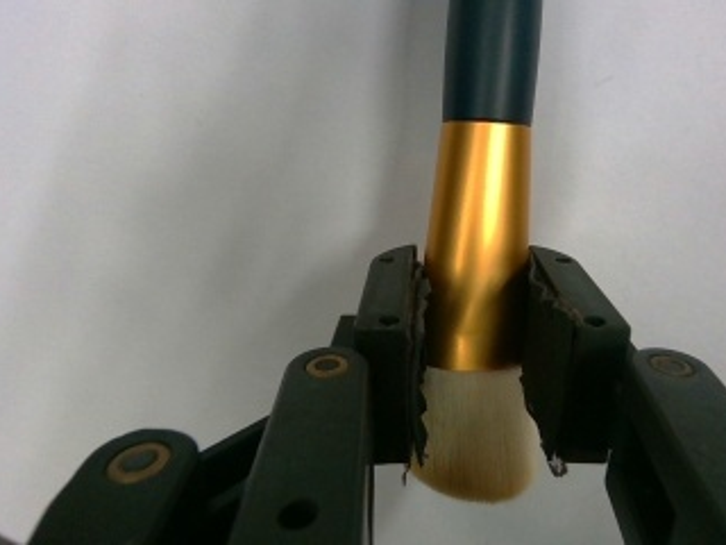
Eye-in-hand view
Input: Ignore everything else; how wide is the gold ferrule, in millimeters? Roughly is fine. Tell me briefly.
Output: 19mm or so.
Input: Quick one: depth of the makeup brush, in millimeters? Roughly is fine. Tell me briefly.
Output: 95mm from the camera.
Input: For this image, determine the depth of the gold ferrule. Answer in millimeters. Roughly is fine. Answer in a sentence.
Output: It's about 93mm away.
Input: I'm wondering how far the gold ferrule seen at <475, 253> is from the makeup brush seen at <475, 468>. Answer in millimeters. Roughly is fine. Tell me briefly.
Output: roughly 42mm
